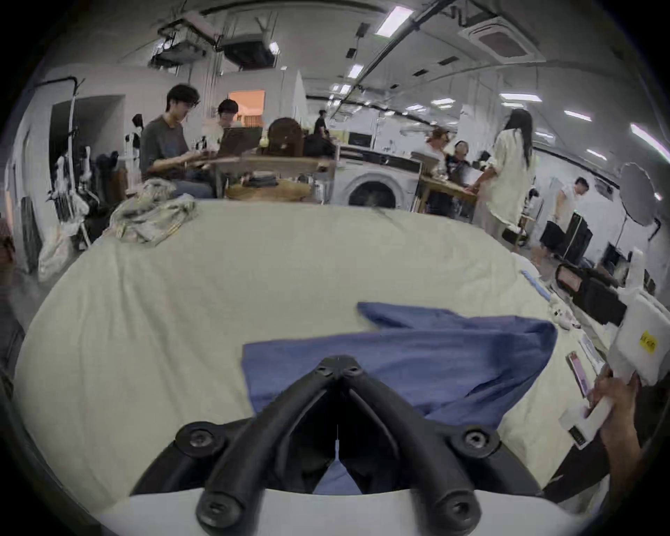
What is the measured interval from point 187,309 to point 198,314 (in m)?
0.029

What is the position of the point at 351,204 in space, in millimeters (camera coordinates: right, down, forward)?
(114, -441, 1323)

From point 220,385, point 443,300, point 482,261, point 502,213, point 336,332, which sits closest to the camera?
point 220,385

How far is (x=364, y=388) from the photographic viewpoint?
7.5 cm

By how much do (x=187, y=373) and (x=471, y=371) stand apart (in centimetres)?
43.9

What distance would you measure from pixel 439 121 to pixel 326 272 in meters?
8.716

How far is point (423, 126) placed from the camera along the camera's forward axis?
5877mm

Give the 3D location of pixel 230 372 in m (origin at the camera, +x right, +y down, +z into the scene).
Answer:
(-0.142, 0.142, 0.223)

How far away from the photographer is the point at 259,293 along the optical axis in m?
0.357

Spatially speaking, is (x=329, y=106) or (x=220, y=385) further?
(x=329, y=106)

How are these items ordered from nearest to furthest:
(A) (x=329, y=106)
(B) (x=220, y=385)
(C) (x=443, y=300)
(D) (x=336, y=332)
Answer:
1. (B) (x=220, y=385)
2. (D) (x=336, y=332)
3. (C) (x=443, y=300)
4. (A) (x=329, y=106)

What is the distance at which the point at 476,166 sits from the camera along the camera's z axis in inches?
121.47

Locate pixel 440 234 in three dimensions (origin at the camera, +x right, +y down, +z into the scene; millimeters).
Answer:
(444, -143, 758)

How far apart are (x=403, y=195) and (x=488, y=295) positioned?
103.3 cm

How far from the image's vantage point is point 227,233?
53.0 centimetres

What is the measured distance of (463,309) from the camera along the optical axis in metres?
0.395

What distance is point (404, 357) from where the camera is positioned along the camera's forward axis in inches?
10.62

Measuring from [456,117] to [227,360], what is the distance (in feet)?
29.352

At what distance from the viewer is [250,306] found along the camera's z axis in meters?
0.327

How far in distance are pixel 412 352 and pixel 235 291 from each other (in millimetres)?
332

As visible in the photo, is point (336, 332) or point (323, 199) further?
point (323, 199)

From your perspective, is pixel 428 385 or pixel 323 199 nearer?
pixel 428 385

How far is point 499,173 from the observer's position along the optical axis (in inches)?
38.39
